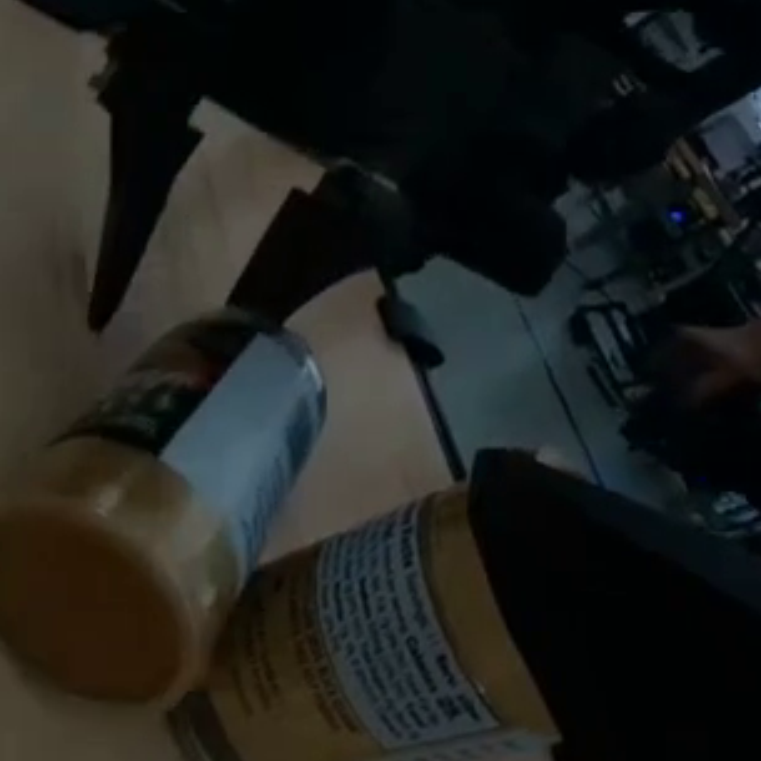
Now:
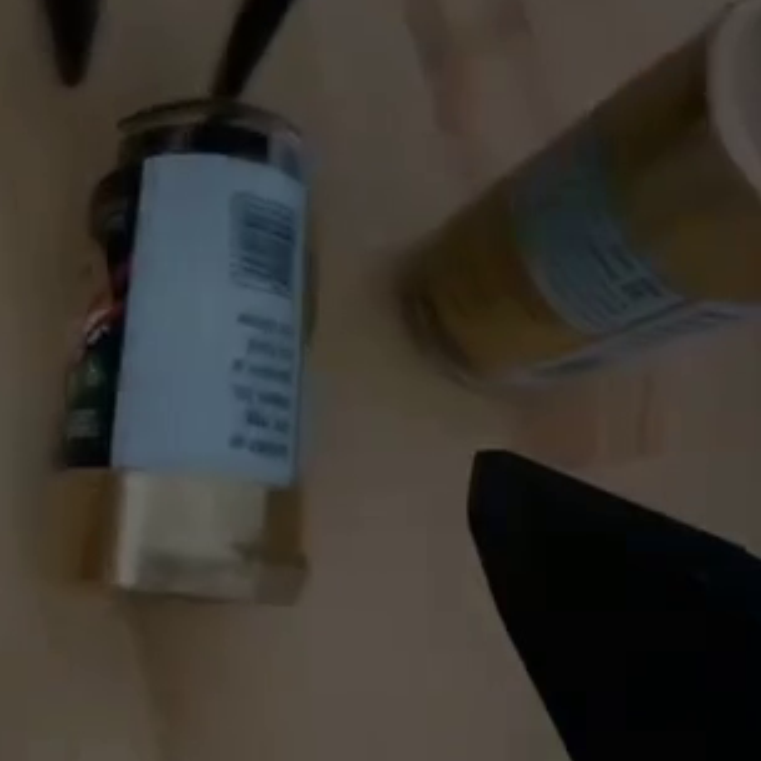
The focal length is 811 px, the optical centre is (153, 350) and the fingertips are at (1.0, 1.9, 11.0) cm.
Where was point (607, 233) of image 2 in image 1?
[434, 640]
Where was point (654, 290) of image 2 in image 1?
[473, 711]
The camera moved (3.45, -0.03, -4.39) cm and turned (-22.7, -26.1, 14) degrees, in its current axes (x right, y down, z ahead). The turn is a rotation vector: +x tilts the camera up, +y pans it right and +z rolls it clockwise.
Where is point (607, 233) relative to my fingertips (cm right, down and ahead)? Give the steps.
Match in image 1: (434, 640)
Lens distortion: small
With the camera's turn undone = (434, 640) rotated by (22.7, 26.1, -14) degrees = (983, 192)
Disparity in x = 983 - 607 = 376 px
Pixels from centre = 983 - 153 = 830 px
Depth = (focal length * move right - pixels from centre * move ahead) / disparity = (811 * 3.45 - 830 * (-4.39)) / 376 = (2797.95 - (-3643.7)) / 376 = 6441.65 / 376 = 17.1 cm
Right of the camera = (x - centre x) * depth / focal length = (607 - 153) * 17.1 / 811 = 9.6 cm
Down from the camera = (y - centre y) * depth / focal length = (233 - 350) * 17.1 / 811 = -2.5 cm
From the fingertips = (right, down, depth) - fingertips = (9.6, -2.5, 17.1) - (1.0, 1.9, 11.0) = (8.6, -4.4, 6.1) cm
Between the fingers? no
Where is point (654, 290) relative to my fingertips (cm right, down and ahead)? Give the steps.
Match in image 1: (473, 711)
Lens distortion: small
With the camera's turn undone = (473, 711) rotated by (22.7, 26.1, -14) degrees = (1050, 267)
Disparity in x = 1050 - 654 = 396 px
Pixels from centre = 1050 - 153 = 897 px
Depth = (focal length * move right - pixels from centre * move ahead) / disparity = (811 * 3.45 - 897 * (-4.39)) / 396 = (2797.95 - (-3937.83)) / 396 = 6735.78 / 396 = 17.0 cm
Right of the camera = (x - centre x) * depth / focal length = (654 - 153) * 17.0 / 811 = 10.5 cm
Down from the camera = (y - centre y) * depth / focal length = (290 - 350) * 17.0 / 811 = -1.3 cm
From the fingertips = (right, down, depth) - fingertips = (10.5, -1.3, 17.0) - (1.0, 1.9, 11.0) = (9.5, -3.2, 6.0) cm
Between the fingers? no
